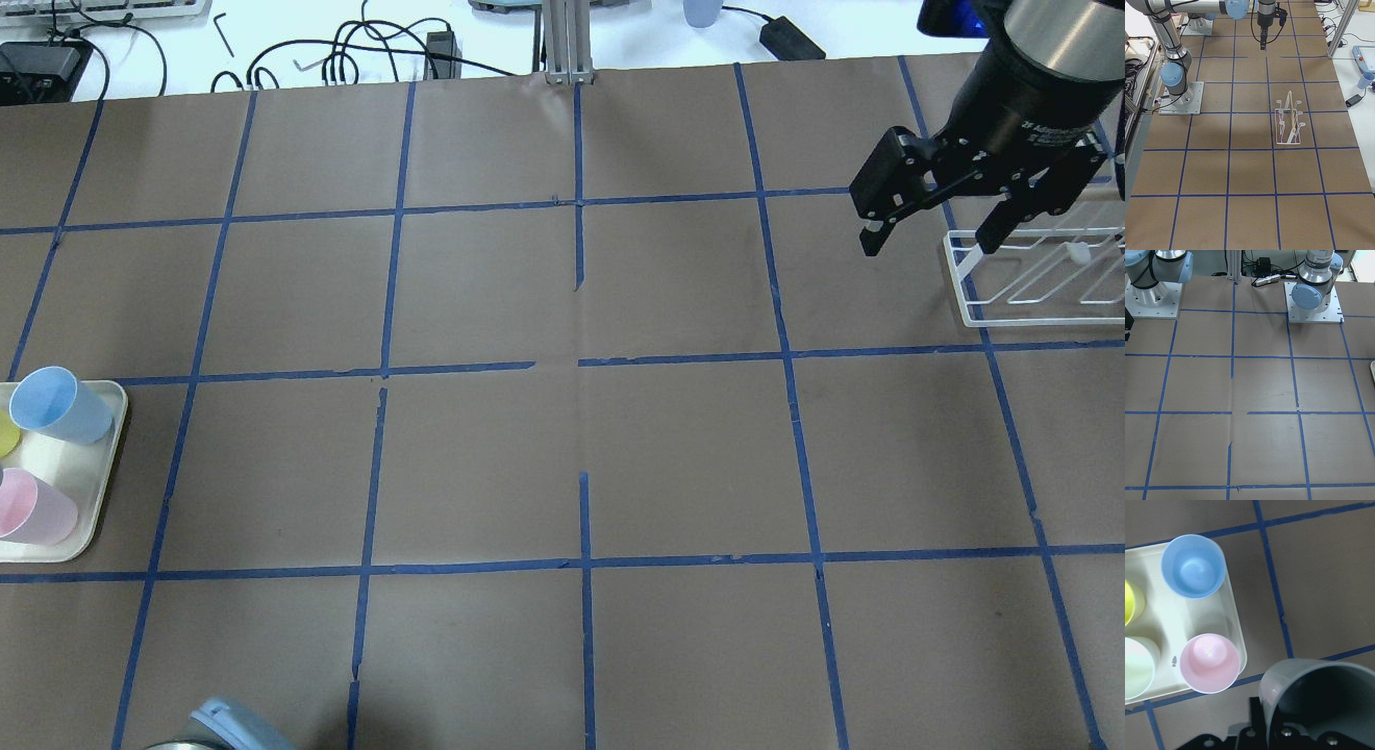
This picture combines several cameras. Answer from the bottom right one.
How much jaw opening does the pink cup at x=1209, y=662 require in cm?
Answer: That'd be about 8.1 cm.
Estimate how far from the lens the pink cup at x=1209, y=662 is. (in cm)
Answer: It's roughly 35.9 cm from the lens.
